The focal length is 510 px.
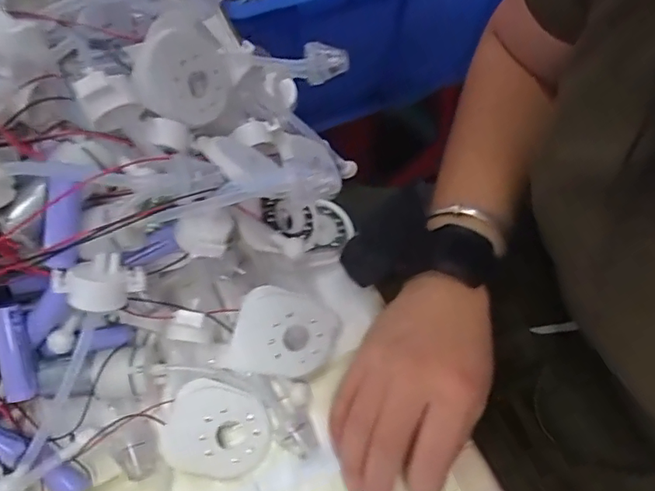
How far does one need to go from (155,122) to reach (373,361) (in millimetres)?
174

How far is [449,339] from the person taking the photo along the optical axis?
274mm

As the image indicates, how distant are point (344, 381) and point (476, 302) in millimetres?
88

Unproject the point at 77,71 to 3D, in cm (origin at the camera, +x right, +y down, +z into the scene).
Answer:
(-12.8, -8.9, 26.2)

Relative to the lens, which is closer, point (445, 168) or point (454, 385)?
point (454, 385)

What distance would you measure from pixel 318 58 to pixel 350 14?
238mm

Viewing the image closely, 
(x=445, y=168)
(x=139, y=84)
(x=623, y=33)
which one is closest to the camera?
(x=623, y=33)

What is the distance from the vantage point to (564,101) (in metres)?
0.267

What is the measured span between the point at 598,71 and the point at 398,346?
0.169m

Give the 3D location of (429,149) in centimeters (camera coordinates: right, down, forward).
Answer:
(19.4, -18.3, 97.6)

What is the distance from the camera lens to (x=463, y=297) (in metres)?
0.292

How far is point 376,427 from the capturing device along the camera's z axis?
264 mm

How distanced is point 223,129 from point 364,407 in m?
0.186

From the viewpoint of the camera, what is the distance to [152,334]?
12.05 inches

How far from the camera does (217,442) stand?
0.284m

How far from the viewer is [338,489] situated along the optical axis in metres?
0.284

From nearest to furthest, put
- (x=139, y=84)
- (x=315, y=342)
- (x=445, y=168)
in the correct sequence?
1. (x=139, y=84)
2. (x=315, y=342)
3. (x=445, y=168)

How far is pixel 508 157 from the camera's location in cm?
31.6

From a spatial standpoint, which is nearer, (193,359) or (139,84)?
(139,84)

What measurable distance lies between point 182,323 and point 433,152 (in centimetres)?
78.9

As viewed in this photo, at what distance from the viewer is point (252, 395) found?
0.291m

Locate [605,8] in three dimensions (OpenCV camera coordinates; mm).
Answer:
(128, -109, 235)

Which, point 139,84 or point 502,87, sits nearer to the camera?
point 139,84
